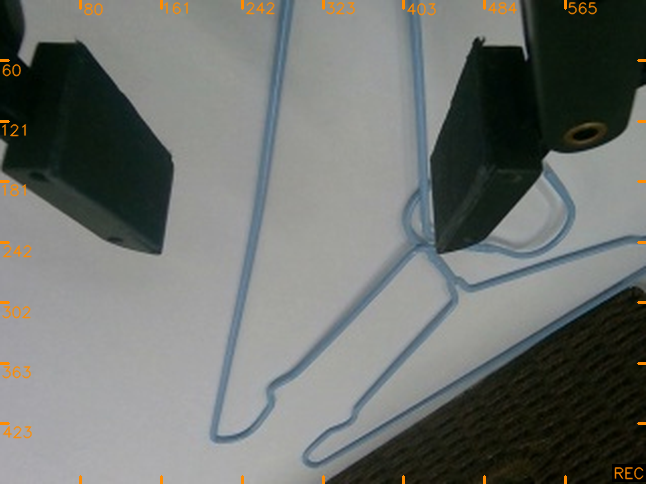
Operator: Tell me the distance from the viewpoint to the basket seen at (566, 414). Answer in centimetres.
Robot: 31.6 cm.
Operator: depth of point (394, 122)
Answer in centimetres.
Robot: 20.7 cm.
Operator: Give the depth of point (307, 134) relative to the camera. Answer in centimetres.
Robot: 20.2 cm.
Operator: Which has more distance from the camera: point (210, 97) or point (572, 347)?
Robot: Point (572, 347).
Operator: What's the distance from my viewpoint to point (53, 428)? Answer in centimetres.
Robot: 28.3 cm.
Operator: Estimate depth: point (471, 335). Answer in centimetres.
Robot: 32.8 cm.
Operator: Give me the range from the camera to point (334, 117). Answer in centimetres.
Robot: 20.0 cm.
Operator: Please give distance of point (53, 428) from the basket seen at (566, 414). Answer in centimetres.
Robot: 35.3 cm.
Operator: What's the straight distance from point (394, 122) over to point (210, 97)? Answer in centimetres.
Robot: 8.4 cm.
